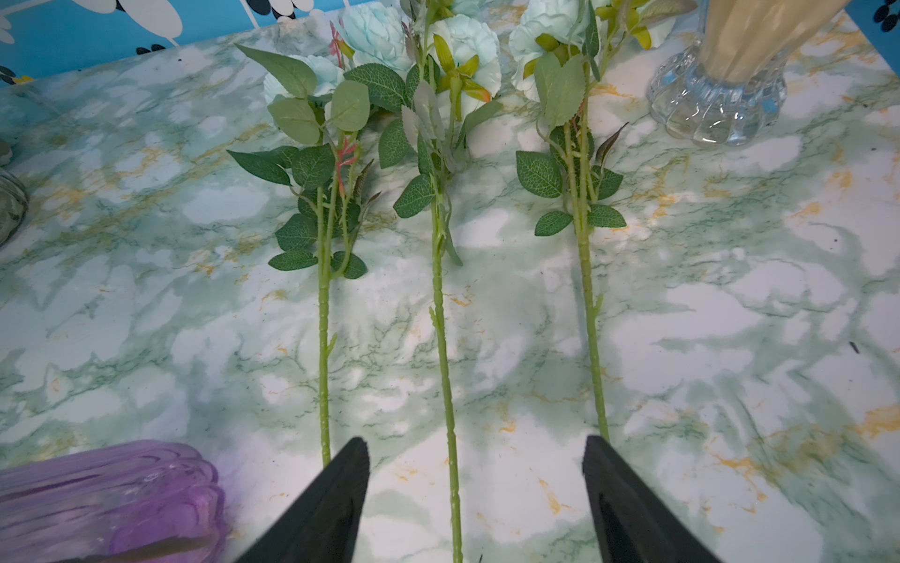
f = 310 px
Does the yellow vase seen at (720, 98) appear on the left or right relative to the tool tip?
right
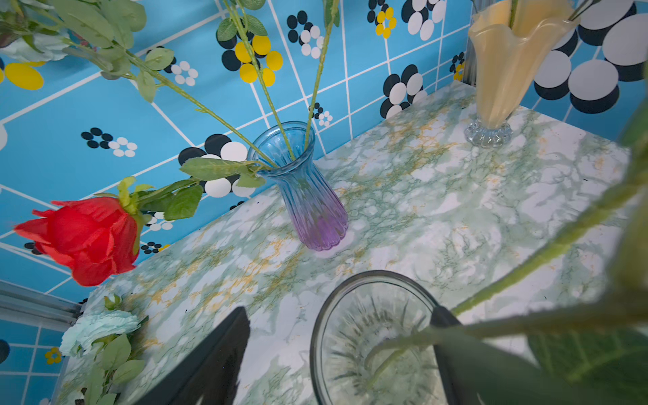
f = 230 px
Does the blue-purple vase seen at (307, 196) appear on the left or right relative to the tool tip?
left
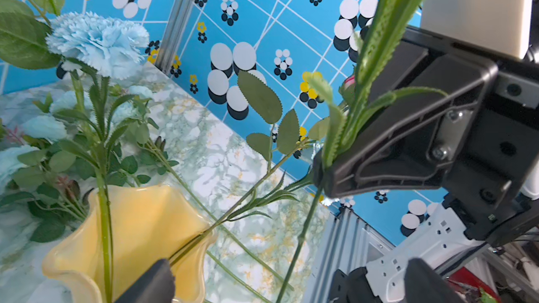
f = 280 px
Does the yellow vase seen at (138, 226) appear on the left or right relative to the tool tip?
left
